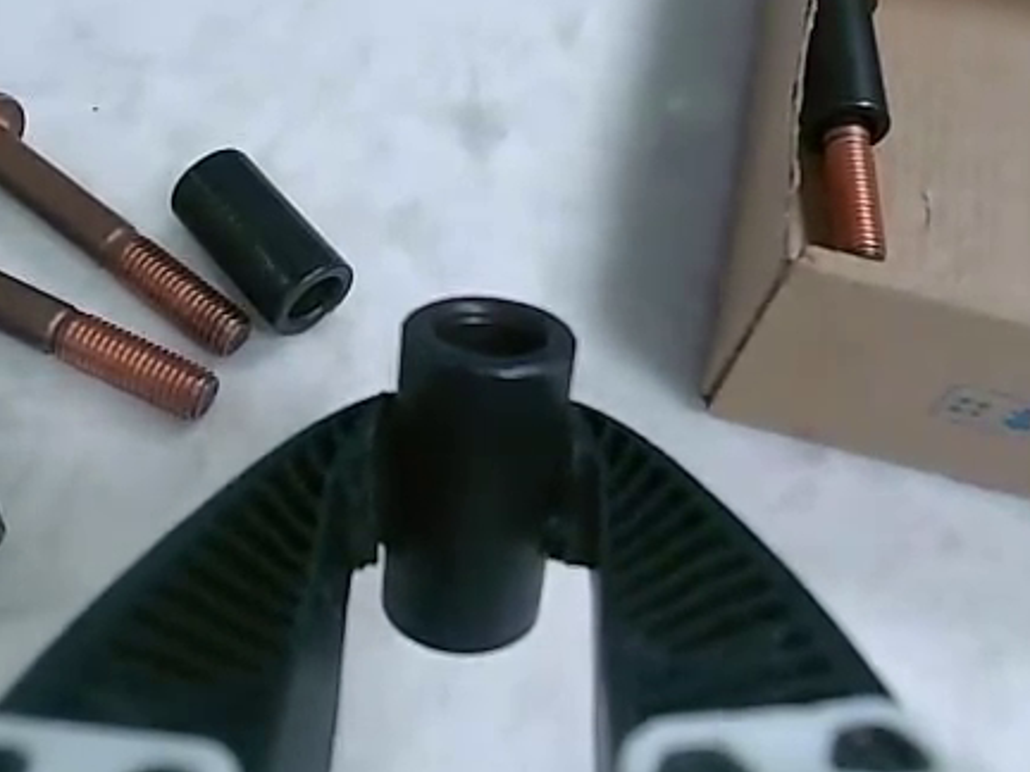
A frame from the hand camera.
Q1. The black sleeve: how long in inches?
A1. 1.6

Q2. Distance of the box from the lens in inches?
A2. 6.2

Q3. What's the black sleeve's width in inches?
A3. 1.0

